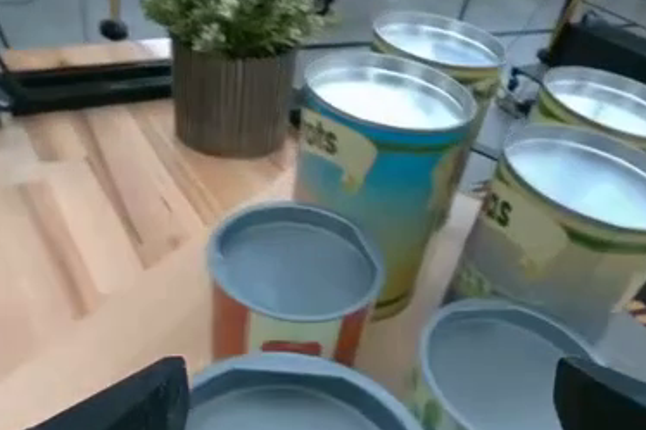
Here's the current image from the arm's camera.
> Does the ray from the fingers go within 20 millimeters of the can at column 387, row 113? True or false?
False.
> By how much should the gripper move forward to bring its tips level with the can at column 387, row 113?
120 millimeters.
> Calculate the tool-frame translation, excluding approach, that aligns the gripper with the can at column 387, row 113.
12 millimeters to the right, 41 millimeters up.
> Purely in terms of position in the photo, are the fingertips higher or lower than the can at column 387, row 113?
Lower.
